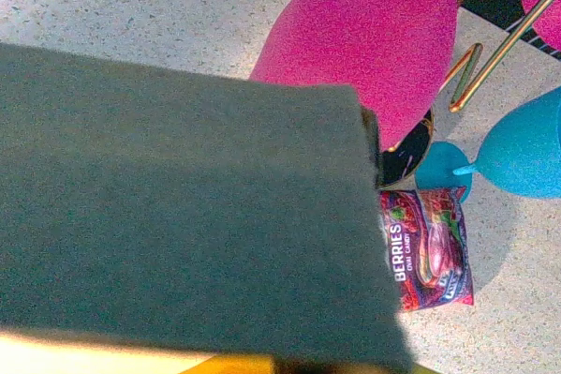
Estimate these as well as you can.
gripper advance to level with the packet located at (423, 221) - 0.242 m
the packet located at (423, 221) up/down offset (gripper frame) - 0.091 m down
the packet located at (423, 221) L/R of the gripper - Right
